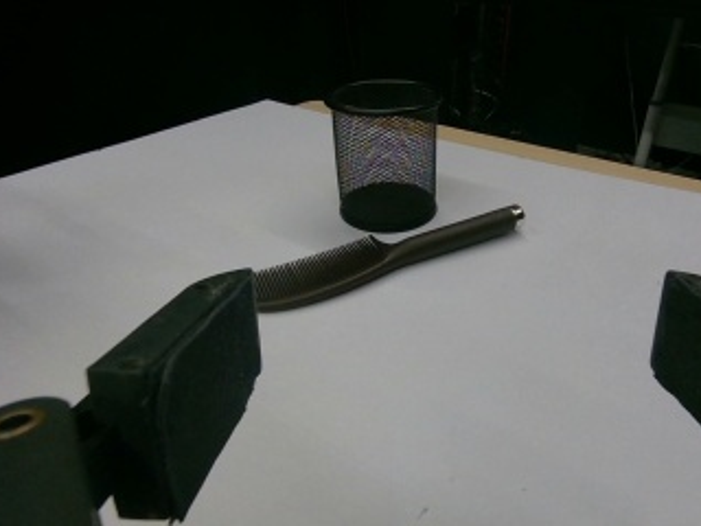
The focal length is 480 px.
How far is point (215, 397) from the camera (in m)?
0.075
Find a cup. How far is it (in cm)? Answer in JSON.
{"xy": [384, 110], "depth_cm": 32.5}
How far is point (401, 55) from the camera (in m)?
1.782
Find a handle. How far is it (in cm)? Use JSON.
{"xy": [489, 224], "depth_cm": 35.8}
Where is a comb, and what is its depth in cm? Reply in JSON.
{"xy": [309, 279], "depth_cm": 32.0}
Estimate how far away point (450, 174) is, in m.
0.474
